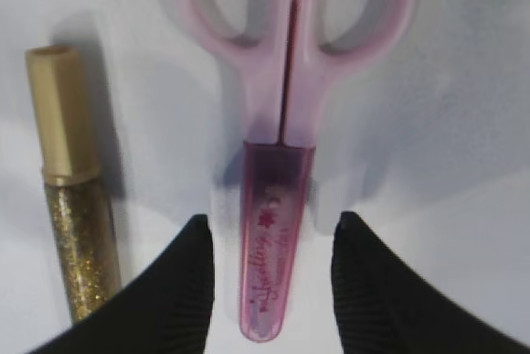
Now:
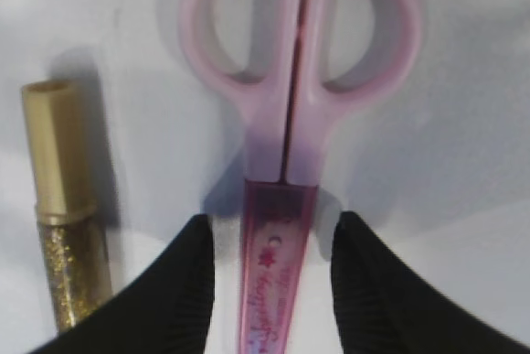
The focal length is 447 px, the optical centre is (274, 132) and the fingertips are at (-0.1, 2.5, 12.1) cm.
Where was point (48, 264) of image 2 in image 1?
[56, 225]
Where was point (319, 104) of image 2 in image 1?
[315, 67]
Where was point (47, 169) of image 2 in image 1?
[53, 132]
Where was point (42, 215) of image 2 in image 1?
[49, 177]
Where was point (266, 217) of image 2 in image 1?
[265, 179]
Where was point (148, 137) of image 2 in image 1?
[149, 102]
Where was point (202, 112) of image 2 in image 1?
[201, 76]
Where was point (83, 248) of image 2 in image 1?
[89, 209]
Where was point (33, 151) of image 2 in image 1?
[38, 114]
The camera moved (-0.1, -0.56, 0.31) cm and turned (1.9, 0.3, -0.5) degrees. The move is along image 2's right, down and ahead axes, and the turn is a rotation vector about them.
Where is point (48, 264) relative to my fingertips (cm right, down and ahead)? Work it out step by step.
Match in image 1: (56, 225)
Lens distortion: small
Corrected for the turn = (56, 225) rotated by (-1.9, -0.3, 0.5) degrees = (51, 239)
Disparity in y = 239 - 264 = -25 px
Pixels from centre = 239 - 132 = 107 px
Depth = (focal length × move down - pixels from centre × move ahead) / disparity = (447 × (-0.56) - 107 × 0.31) / (-25) = (-250.32 - 33.17) / (-25) = -283.49 / (-25) = 11.3 cm
Right of the camera = (x - centre x) × depth / focal length = (48 - 274) × 11.3 / 447 = -5.7 cm
Down from the camera = (y - centre y) × depth / focal length = (264 - 132) × 11.3 / 447 = 3.3 cm
Offset = (right, down, depth) - fingertips = (-5.7, 3.3, 11.3) - (-0.1, 2.5, 12.1) = (-5.6, 0.8, -0.8) cm
Between the fingers? no
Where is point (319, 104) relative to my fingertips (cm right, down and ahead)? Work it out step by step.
Match in image 1: (315, 67)
Lens distortion: small
Corrected for the turn = (315, 67) rotated by (-1.9, -0.3, 0.5) degrees = (313, 82)
Disparity in y = 82 - 104 = -22 px
Pixels from centre = 82 - 132 = -50 px
Depth = (focal length × move down - pixels from centre × move ahead) / disparity = (447 × (-0.56) - (-50) × 0.31) / (-22) = (-250.32 - (-15.5)) / (-22) = -234.82 / (-22) = 10.7 cm
Right of the camera = (x - centre x) × depth / focal length = (319 - 274) × 10.7 / 447 = 1.1 cm
Down from the camera = (y - centre y) × depth / focal length = (104 - 132) × 10.7 / 447 = -0.7 cm
Offset = (right, down, depth) - fingertips = (1.1, -0.7, 10.7) - (-0.1, 2.5, 12.1) = (1.2, -3.2, -1.4) cm
Between the fingers? no
